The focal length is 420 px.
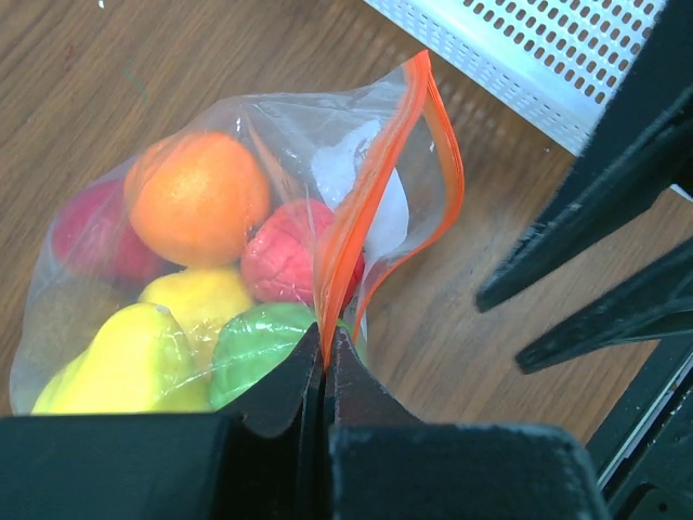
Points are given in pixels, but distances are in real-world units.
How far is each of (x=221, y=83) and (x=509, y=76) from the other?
0.675 ft

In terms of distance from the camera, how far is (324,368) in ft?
0.345

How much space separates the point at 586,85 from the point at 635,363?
0.214 metres

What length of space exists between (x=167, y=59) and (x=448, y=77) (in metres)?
0.215

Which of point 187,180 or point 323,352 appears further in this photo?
point 187,180

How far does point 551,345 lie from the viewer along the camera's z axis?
0.117 meters

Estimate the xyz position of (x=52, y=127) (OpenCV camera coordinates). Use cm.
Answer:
(-22.6, -10.2, 31.3)

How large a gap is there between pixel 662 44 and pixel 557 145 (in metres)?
0.247

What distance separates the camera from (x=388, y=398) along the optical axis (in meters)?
0.085

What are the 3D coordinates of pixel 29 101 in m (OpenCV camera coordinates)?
(-0.243, -0.122, 0.313)

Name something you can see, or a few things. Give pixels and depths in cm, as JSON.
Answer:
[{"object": "zip-top bag", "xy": [233, 260], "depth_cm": 24.0}]

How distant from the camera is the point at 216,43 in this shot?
31.8 cm

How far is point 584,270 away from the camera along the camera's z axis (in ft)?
1.044

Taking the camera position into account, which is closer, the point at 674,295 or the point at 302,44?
the point at 674,295

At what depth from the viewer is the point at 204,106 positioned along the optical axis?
1.037ft

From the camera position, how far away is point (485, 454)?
32 mm

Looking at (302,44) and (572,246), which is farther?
(302,44)

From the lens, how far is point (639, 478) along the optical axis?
0.313 meters
